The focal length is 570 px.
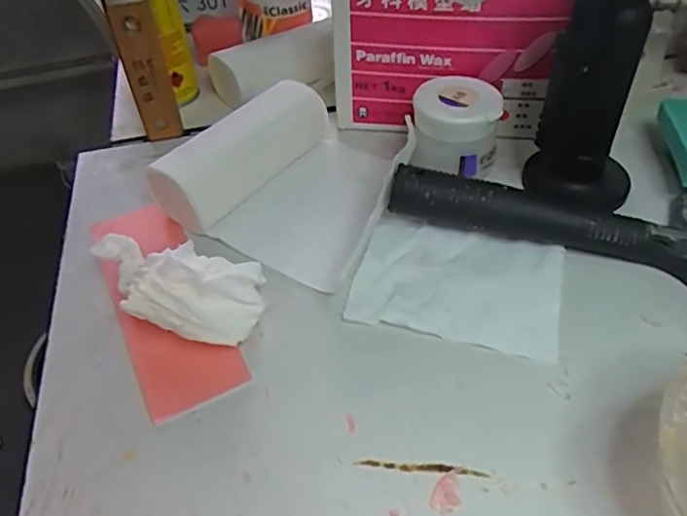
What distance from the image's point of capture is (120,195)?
35.3 centimetres

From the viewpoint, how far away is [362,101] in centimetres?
37.0

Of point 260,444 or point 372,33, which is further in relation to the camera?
point 372,33

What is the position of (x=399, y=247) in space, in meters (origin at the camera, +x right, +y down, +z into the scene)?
(0.031, -0.006, 0.309)

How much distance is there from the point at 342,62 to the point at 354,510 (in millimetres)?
256

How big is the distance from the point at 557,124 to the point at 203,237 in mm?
203

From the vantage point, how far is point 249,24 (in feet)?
1.39

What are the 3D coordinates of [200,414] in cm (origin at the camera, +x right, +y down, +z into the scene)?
(-6.3, 6.9, 24.8)

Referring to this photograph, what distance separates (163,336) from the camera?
0.27 meters

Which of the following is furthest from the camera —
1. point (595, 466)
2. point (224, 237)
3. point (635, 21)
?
point (224, 237)

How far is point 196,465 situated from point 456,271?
0.16 metres

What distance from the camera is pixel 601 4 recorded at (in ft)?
0.81

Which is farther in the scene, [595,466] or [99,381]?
[99,381]

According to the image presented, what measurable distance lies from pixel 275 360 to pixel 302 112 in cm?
16.1

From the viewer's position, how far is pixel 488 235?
0.31 m

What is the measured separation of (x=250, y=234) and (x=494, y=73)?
6.84 inches

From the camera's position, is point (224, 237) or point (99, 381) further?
point (224, 237)

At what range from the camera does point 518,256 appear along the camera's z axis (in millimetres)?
299

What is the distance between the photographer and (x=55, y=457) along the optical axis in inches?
9.27

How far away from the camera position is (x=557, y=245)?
0.30 metres

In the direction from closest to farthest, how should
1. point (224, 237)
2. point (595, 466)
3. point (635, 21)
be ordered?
1. point (595, 466)
2. point (635, 21)
3. point (224, 237)

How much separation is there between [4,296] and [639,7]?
1.51m

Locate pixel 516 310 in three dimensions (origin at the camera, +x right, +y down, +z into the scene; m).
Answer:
(0.085, 0.026, 0.278)
